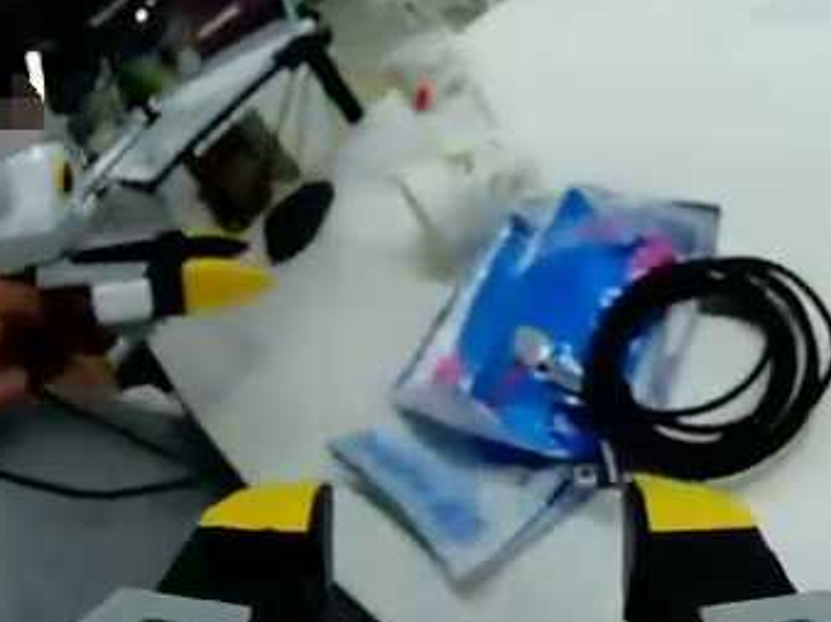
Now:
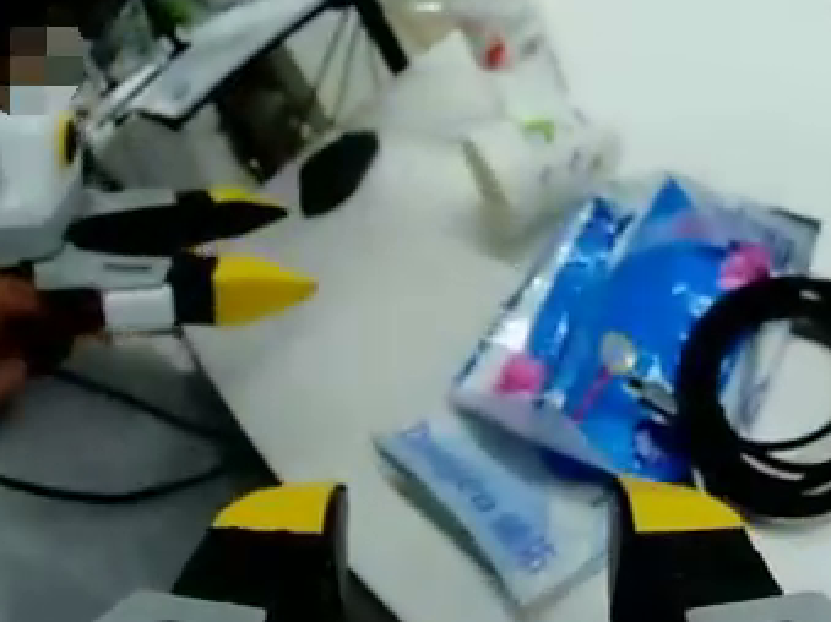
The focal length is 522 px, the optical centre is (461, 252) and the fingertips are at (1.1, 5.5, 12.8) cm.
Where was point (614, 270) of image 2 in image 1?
[524, 274]
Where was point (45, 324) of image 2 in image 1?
[43, 334]
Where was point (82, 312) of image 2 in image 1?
[74, 316]
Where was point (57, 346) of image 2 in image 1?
[52, 364]
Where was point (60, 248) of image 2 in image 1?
[58, 259]
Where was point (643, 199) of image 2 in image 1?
[550, 210]
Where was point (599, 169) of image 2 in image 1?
[519, 188]
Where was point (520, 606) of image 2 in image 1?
[457, 578]
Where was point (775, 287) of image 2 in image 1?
[682, 272]
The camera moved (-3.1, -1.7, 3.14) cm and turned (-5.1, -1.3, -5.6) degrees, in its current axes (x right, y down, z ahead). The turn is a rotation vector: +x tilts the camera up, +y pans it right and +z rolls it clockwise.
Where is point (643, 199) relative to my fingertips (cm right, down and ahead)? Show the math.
Match in image 1: (550, 210)
Lens distortion: too large to triangulate
Depth by eye ≈ 24.8 cm
Right of the camera ≈ 9.0 cm
Down from the camera ≈ -2.7 cm
From the fingertips = (right, down, depth) − fingertips = (9.0, -2.7, 24.8) − (1.1, 5.5, 12.8) = (7.9, -8.2, 12.0) cm
Would closing now pinch that exact spot? no
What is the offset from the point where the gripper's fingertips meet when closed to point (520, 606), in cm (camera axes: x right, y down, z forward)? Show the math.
Match in image 1: (457, 578)
Lens distortion: too large to triangulate
Depth by eye ≈ 15.7 cm
Right of the camera ≈ 2.1 cm
Down from the camera ≈ 12.9 cm
From the fingertips = (right, down, depth) − fingertips = (2.1, 12.9, 15.7) − (1.1, 5.5, 12.8) = (1.0, 7.4, 2.9) cm
Would closing now pinch that exact spot? no
